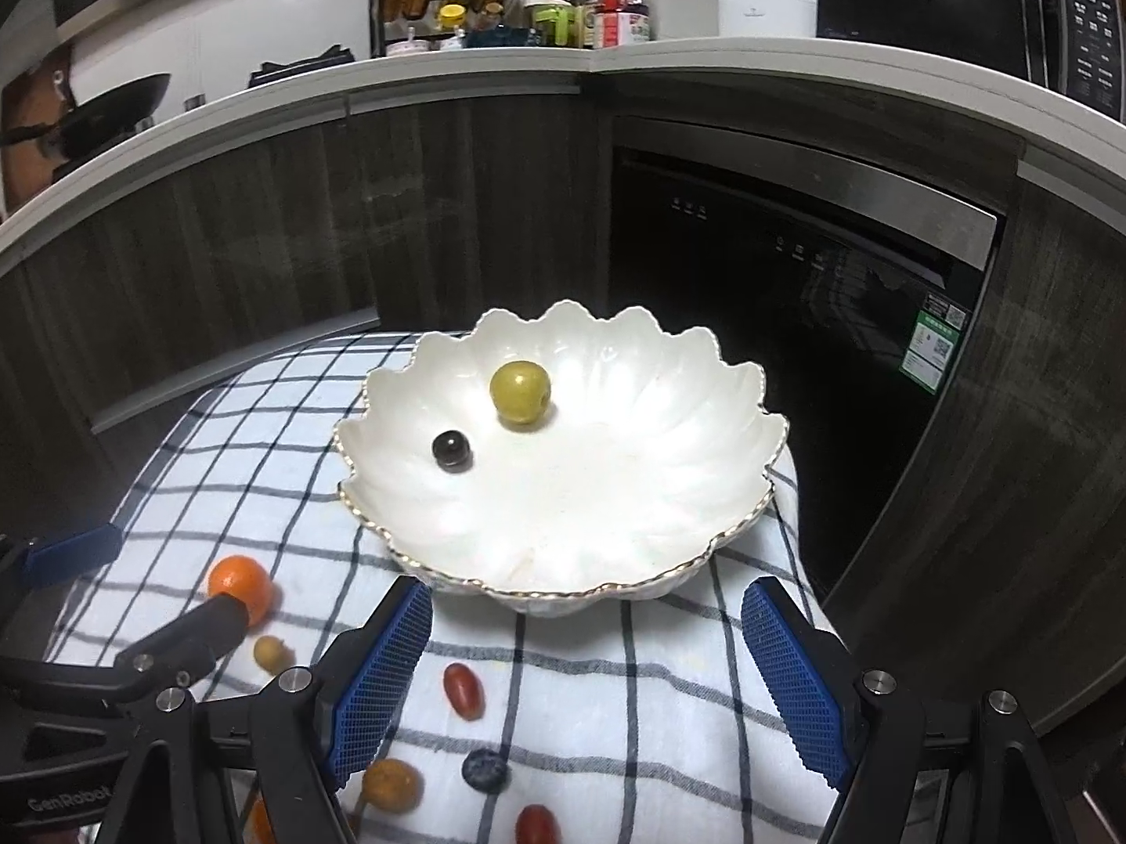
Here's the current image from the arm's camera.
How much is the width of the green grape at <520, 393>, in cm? Side to side, the width of the green grape at <520, 393> is about 4.6 cm.
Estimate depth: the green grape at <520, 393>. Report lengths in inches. The distance between the lens and the green grape at <520, 393> is 14.0 in.
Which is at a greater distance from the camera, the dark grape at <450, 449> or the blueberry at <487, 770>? Of the dark grape at <450, 449> and the blueberry at <487, 770>, the one farther from the camera is the dark grape.
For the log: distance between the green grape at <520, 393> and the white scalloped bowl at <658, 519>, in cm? As the crow flies, the green grape at <520, 393> to the white scalloped bowl at <658, 519> is 13.8 cm.
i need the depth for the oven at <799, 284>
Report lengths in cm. From the viewpoint of this photo, the oven at <799, 284> is 46.7 cm away.
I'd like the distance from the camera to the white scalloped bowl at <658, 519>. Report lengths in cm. The z-distance from the camera to the white scalloped bowl at <658, 519> is 30.5 cm.
